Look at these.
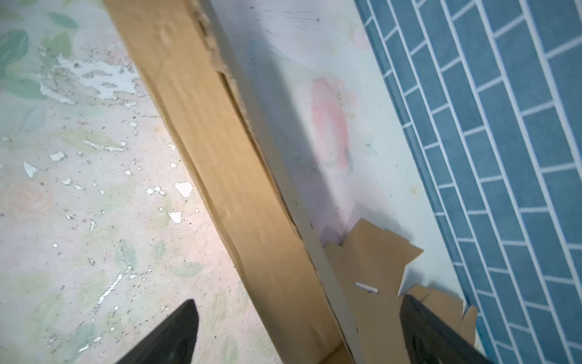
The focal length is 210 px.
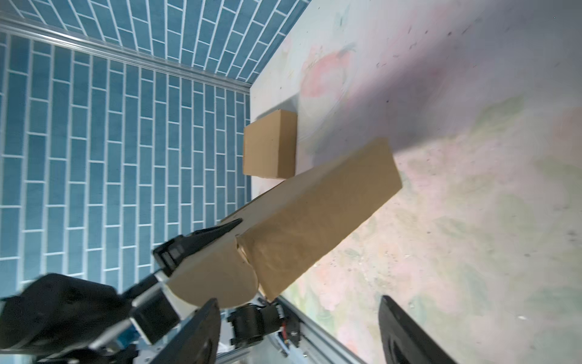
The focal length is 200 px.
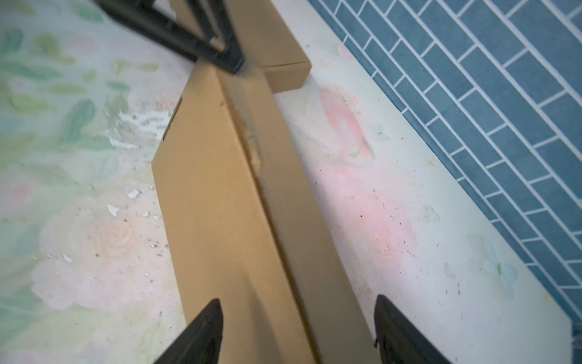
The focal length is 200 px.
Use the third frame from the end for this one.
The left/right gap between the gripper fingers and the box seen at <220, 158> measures 4.7 centimeters left.
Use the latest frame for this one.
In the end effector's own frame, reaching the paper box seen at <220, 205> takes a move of 5.2 centimeters left, 1.2 centimeters up and 6.6 centimeters forward.
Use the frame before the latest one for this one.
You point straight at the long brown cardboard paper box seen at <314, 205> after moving 1.7 centimeters right and 0.3 centimeters up.
